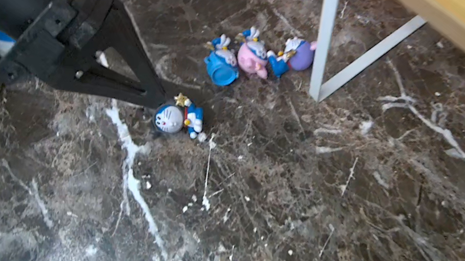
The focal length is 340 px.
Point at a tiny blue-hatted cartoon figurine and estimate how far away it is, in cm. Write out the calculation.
Location: (220, 62)
Edge pixels: (215, 39), (226, 85)
Size in the image = sqrt((226 - 215)**2 + (85 - 39)**2) = 47 px
True size ~ 4.7 cm
Depth = focal length * true size / size in the image = 340 * 4.7 / 47 = 34.0 cm
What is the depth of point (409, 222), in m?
0.27
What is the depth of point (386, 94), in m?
0.33
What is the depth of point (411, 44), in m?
0.35
